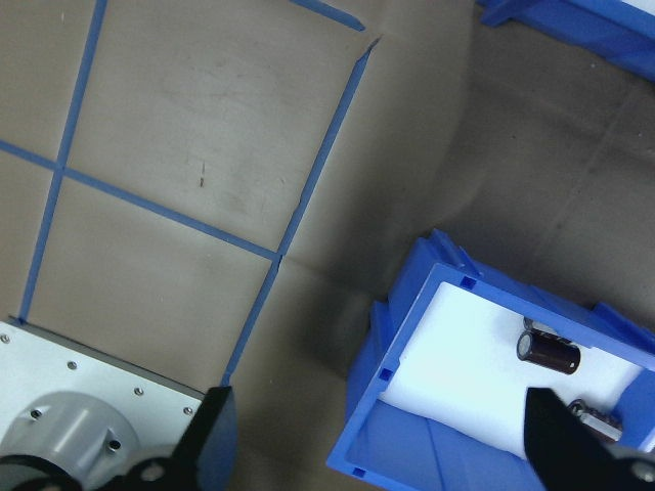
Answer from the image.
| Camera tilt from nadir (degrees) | 16 |
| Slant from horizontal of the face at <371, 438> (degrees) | 90 |
